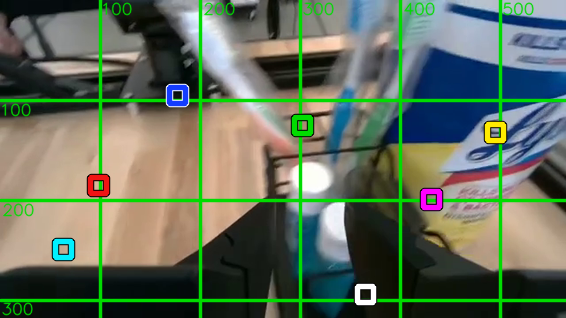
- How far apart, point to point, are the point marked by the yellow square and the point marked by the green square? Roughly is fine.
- 23 centimetres.
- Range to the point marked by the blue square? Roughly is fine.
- 37 centimetres.
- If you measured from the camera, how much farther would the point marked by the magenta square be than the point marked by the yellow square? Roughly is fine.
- 4 centimetres.
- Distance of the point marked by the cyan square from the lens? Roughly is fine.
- 24 centimetres.
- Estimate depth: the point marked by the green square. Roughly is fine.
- 36 centimetres.
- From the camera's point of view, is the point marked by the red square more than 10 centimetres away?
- Yes.
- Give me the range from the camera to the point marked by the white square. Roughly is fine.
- 8 centimetres.
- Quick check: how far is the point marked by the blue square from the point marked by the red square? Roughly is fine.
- 15 centimetres.
